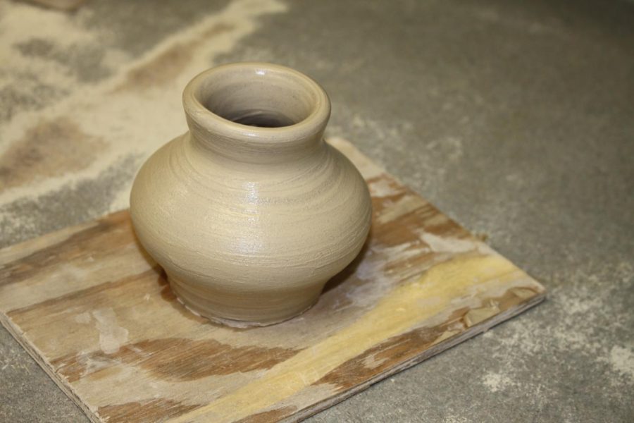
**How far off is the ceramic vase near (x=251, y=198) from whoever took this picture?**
696 mm

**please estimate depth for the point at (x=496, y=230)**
907 mm

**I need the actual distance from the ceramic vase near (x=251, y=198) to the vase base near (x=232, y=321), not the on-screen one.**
94 mm

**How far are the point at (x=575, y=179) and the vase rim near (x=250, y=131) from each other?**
394 mm

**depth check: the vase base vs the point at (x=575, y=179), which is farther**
The point at (x=575, y=179)

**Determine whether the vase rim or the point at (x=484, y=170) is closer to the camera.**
The vase rim

